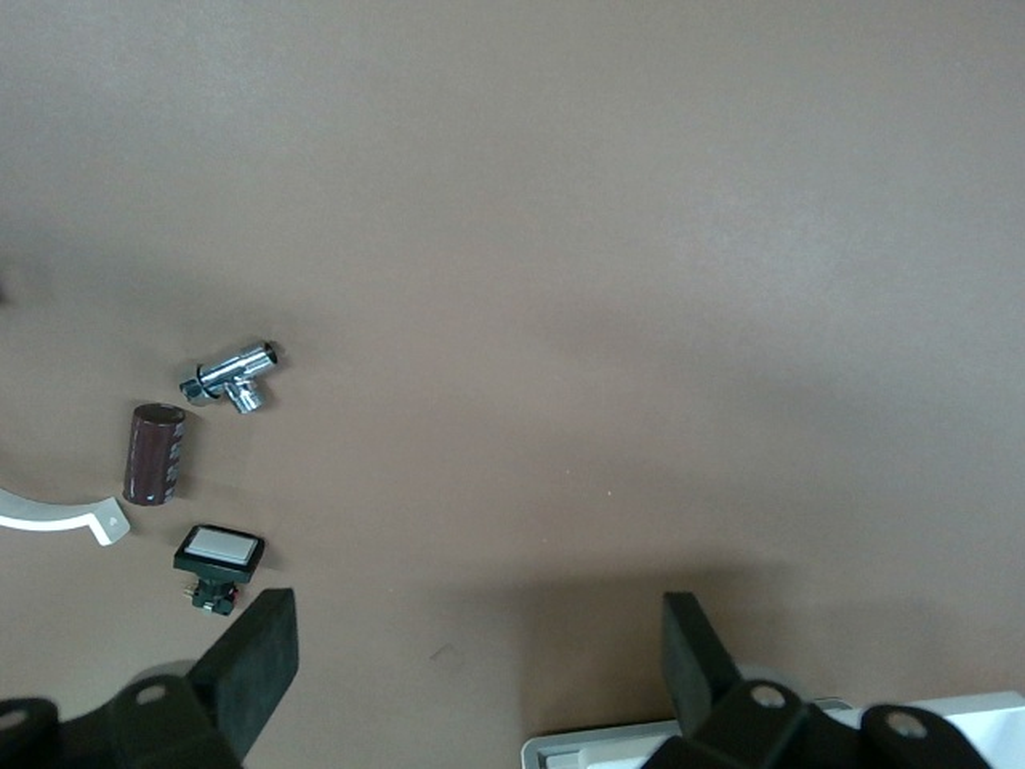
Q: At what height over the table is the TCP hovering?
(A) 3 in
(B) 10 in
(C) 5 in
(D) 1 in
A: B
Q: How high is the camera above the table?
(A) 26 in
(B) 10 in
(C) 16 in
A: C
